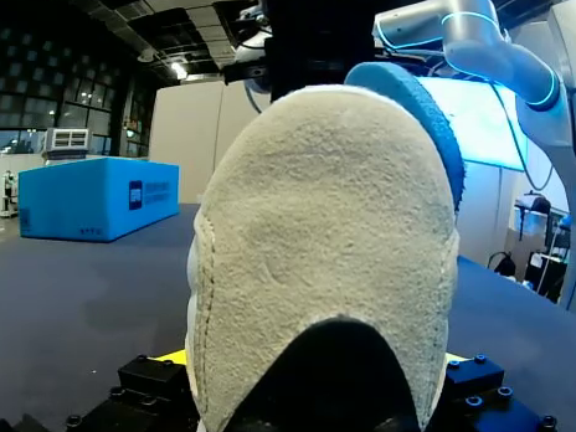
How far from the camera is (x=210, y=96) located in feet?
7.805

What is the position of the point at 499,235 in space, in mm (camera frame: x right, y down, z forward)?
(2196, 136, 2086)

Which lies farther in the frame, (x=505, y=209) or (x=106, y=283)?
(x=505, y=209)

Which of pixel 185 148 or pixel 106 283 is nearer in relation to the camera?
pixel 106 283

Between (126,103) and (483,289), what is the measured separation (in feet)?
22.277

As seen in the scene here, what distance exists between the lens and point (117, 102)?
489.4 cm

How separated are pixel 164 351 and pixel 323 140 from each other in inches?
6.04

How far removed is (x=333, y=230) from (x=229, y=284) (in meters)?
0.025

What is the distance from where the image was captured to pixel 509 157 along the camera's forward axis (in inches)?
52.07

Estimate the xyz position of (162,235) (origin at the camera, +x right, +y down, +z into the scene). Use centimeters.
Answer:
(-23.3, 3.0, 44.4)

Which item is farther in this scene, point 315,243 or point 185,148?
point 185,148

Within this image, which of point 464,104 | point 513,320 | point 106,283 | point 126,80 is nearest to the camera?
point 513,320

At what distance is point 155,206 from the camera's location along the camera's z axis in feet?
1.853

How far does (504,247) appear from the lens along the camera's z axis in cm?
209.0

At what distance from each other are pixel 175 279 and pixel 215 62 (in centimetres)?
610.9

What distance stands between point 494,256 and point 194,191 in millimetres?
3109

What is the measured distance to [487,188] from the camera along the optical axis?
202.2 cm

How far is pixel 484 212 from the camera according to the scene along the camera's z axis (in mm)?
2065

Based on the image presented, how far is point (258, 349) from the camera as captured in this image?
0.049m

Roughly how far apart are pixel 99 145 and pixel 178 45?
9.176 feet

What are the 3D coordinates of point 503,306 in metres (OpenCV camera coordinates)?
(0.236, 0.093, 0.204)

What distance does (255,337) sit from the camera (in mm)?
50

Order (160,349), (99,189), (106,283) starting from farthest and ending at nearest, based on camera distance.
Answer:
(99,189)
(106,283)
(160,349)
